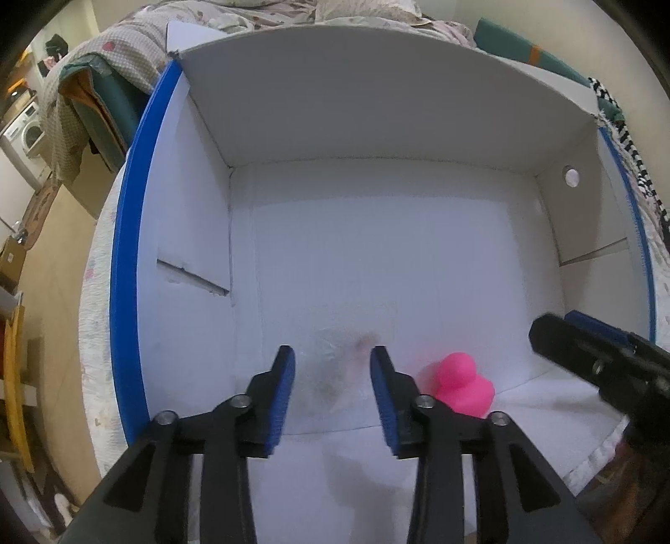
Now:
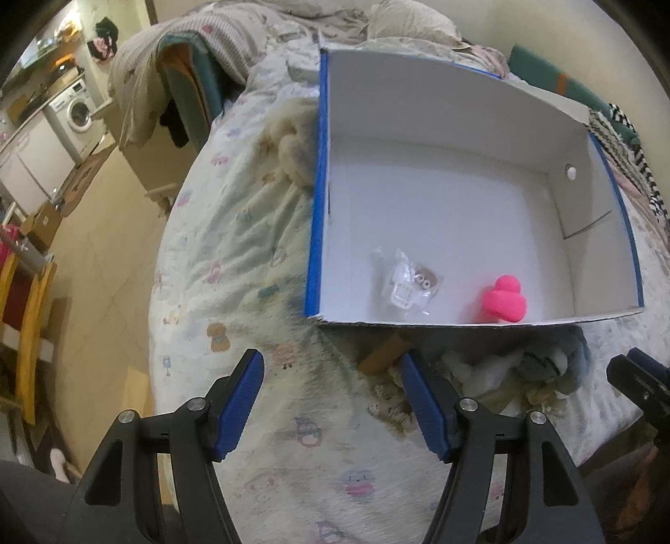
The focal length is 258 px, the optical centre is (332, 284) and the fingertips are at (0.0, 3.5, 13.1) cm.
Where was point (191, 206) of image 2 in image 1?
[97, 280]
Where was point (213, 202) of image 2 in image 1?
[110, 279]
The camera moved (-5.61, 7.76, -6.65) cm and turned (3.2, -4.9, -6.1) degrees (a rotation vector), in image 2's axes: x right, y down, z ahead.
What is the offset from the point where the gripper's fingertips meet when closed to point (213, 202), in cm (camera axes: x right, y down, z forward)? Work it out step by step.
Same point in image 1: (110, 279)
Lens distortion: large, but it has little effect on this depth
Without the rotation = (110, 279) rotated by (-3.2, 4.9, 6.1) degrees = (147, 272)
Parallax in y = 272 - 202 = 70 px
Pixels from centre = 272 - 284 = -12 px
Depth = (focal length · move down - pixels from centre · move ahead) / parallax = (258 · 7.76 - (-12) · (-6.65)) / 70 = (2002.08 - 79.8) / 70 = 1922.28 / 70 = 27.5 cm
Right of the camera ≈ -14.3 cm
Down from the camera ≈ -9.8 cm
Offset = (right, down, depth) - fingertips = (-14.3, -9.8, 27.5) - (0.0, 3.5, 13.1) = (-14.3, -13.3, 14.4) cm
Would the fingertips close on that exact spot? no
